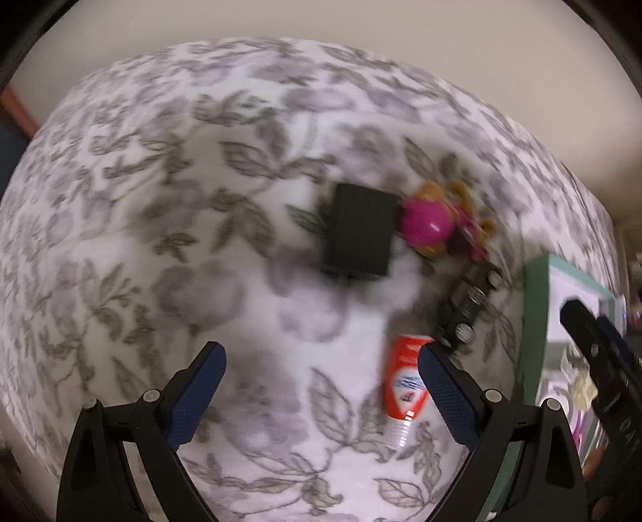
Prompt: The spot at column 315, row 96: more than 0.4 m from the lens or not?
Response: no

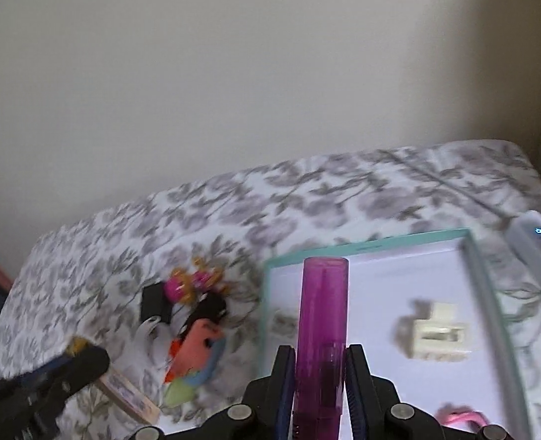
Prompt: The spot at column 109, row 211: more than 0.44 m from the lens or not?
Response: yes

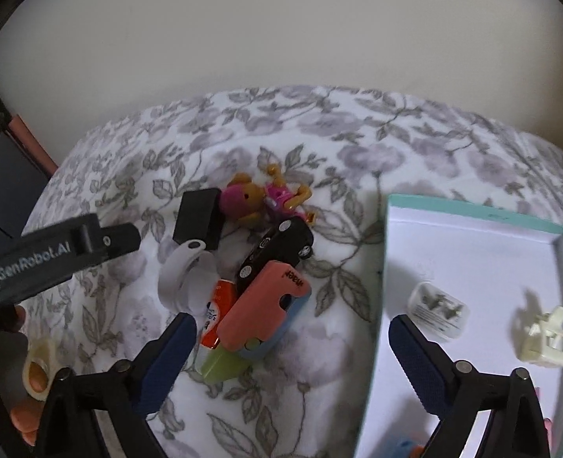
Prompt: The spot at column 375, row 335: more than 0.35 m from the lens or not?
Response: no

